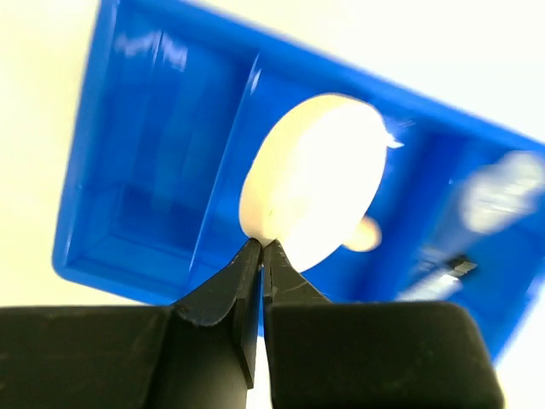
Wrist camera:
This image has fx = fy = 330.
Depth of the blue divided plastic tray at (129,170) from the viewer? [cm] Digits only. 29.3
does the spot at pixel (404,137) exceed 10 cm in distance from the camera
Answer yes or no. Yes.
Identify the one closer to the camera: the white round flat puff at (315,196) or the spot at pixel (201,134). white round flat puff at (315,196)
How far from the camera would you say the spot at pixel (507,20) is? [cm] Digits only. 27.6
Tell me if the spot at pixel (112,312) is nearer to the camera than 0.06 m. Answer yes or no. Yes.
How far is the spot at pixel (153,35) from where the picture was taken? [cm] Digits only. 25.2
